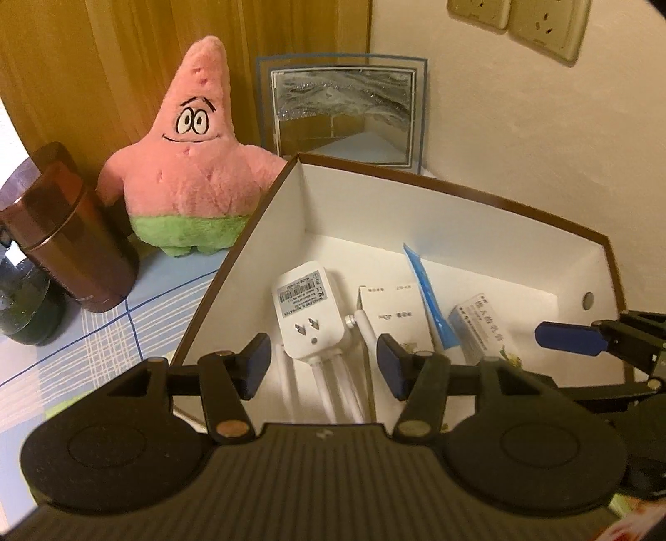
hey which is further back, the point at x=190, y=85 or the point at x=482, y=128 point at x=482, y=128
Tell me the depth offset from the point at x=467, y=384 to the point at x=99, y=212. In metres, please. 0.187
farther from camera: the point at x=131, y=78 or the point at x=575, y=326? point at x=131, y=78
Can you estimate how far the point at x=575, y=326 is from the point at x=467, y=384, in metres? 0.128
The point at x=131, y=78 to the point at x=190, y=85, how far, in metres? 0.079
The point at x=430, y=327 — depth, in metres? 0.274
